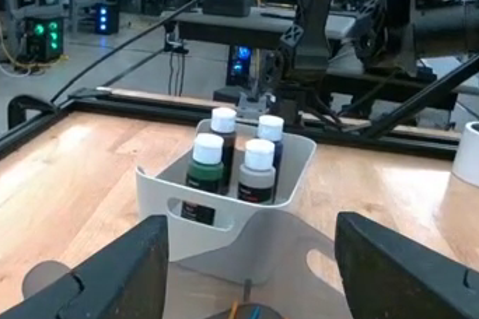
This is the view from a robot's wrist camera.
[request] Hey, is the white bin at pixel (231, 221) within 17 inches of your fingertips right now?
[reply] yes
